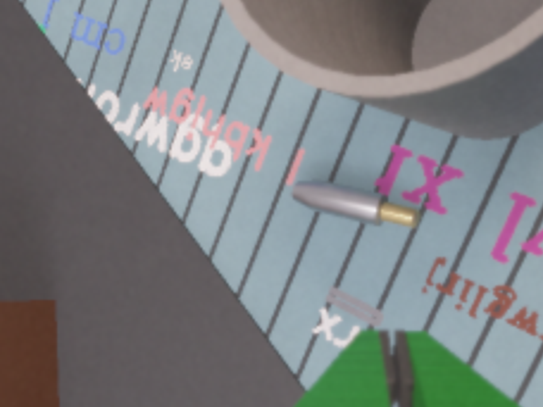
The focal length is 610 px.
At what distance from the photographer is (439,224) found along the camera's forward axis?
17.1 cm

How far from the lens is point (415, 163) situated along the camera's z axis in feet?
0.58

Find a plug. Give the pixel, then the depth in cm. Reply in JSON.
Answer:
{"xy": [353, 203], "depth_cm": 17.5}

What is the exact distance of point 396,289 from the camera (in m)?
0.17

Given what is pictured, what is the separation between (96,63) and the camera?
24.2 centimetres

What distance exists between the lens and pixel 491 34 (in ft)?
0.55

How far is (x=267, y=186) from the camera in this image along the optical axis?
20.0cm

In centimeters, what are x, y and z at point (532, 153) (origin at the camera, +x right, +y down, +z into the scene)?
(7.0, -1.3, 16.1)

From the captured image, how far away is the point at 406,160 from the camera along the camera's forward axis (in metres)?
0.18

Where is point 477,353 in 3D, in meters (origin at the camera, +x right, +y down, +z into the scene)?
(0.057, 0.041, 0.161)

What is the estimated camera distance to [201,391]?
203 mm
